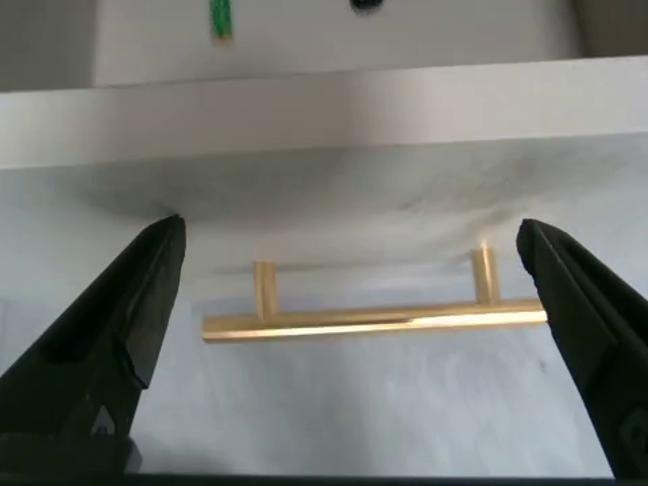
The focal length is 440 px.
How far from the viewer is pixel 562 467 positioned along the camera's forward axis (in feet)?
1.838

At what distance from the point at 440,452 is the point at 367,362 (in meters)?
0.148

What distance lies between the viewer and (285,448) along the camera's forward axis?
1.867 ft

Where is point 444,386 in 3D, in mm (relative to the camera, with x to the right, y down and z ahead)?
(162, 194, 594)

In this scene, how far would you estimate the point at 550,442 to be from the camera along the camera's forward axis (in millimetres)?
577

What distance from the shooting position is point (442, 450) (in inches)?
22.48

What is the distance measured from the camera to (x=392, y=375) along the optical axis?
0.591 m

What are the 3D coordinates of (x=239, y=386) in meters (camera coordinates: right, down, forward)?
(-0.111, 0.188, 0.576)

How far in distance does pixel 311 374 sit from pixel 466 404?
214mm

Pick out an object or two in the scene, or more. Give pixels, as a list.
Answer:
- brass handle (371, 320)
- black spoon (365, 4)

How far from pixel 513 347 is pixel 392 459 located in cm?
21.8

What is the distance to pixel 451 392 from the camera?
594mm

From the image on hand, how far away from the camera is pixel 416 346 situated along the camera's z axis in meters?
0.599

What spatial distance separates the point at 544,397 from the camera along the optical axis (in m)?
0.585

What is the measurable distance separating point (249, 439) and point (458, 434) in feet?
0.894
